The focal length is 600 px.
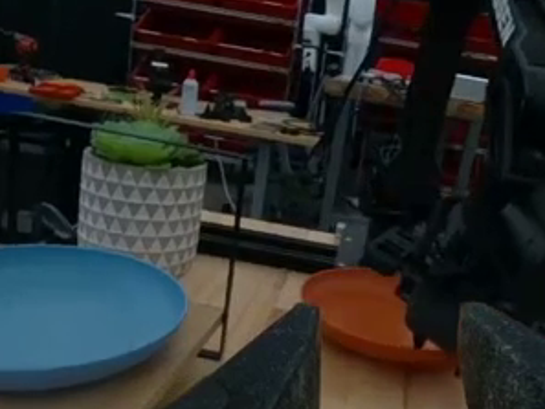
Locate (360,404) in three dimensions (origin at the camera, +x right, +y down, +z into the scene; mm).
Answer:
(70, 157, 453)

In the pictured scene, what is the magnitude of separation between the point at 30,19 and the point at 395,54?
2.273 m

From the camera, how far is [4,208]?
291.0 cm

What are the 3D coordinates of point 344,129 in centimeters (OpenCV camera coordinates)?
(32.7, -33.4, 265.4)

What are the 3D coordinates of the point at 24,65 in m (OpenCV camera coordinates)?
(-1.321, -0.750, 3.421)

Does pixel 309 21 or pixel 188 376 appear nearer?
pixel 188 376

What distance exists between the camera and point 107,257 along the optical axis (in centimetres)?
54.2

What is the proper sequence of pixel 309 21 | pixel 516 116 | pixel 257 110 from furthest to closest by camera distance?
pixel 257 110, pixel 309 21, pixel 516 116

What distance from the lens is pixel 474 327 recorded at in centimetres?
9.3

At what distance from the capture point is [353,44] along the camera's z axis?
257.7 centimetres

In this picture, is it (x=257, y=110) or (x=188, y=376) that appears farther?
(x=257, y=110)

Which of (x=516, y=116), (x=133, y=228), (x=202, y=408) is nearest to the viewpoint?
(x=202, y=408)

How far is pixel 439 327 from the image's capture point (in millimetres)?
407

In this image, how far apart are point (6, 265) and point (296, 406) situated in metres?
0.479

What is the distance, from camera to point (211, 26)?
12.206ft

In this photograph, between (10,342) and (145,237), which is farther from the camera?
(145,237)

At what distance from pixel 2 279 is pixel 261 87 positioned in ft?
10.740

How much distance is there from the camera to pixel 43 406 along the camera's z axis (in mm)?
382

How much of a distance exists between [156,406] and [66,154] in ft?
8.323

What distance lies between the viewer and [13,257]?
0.514m

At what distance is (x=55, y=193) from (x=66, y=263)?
2434 millimetres

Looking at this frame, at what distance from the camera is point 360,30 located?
2.561 m

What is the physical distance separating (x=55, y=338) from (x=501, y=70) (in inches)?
14.73
